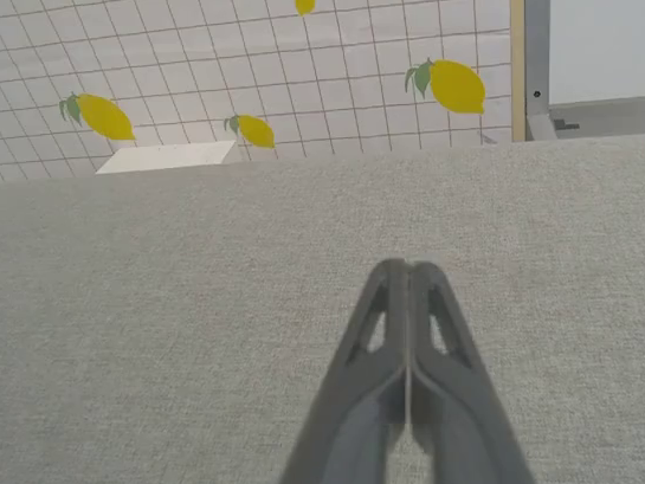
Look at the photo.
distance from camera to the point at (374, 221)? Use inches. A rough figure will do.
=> 13 in.
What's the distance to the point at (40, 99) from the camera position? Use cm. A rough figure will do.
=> 104 cm.
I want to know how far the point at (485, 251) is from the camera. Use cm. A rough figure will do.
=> 29 cm.
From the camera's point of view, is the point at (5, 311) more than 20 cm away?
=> Yes.
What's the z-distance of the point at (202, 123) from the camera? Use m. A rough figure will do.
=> 1.00 m.
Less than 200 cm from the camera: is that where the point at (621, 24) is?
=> Yes.
